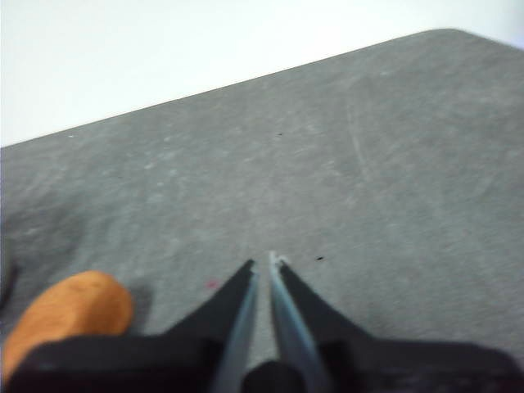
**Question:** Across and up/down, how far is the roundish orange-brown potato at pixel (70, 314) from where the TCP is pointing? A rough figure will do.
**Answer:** Move 12 cm left and 8 cm down.

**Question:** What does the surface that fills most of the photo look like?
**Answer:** Grey and slightly mottled

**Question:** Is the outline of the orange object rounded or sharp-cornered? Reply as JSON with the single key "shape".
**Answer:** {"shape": "rounded"}

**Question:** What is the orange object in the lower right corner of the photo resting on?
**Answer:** The orange object is actually in the lower left corner, and it rests on the flat surface there.

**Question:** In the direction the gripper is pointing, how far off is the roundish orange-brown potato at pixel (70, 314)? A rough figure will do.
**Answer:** 8 cm from the fingertips.

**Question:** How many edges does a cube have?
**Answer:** Twelve edges

